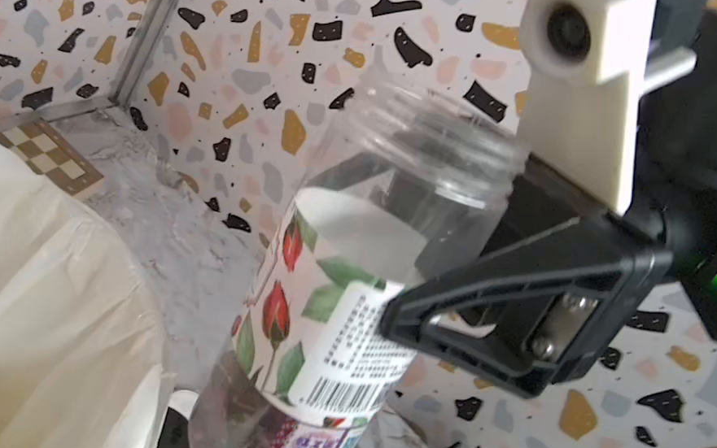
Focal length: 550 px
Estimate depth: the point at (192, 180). Around 86.4cm.
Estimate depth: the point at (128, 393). Around 23.0cm.
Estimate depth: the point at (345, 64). Around 73.5cm.
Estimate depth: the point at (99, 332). Around 26.0cm.
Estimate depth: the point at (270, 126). Around 79.2cm.
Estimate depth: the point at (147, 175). Around 75.9cm.
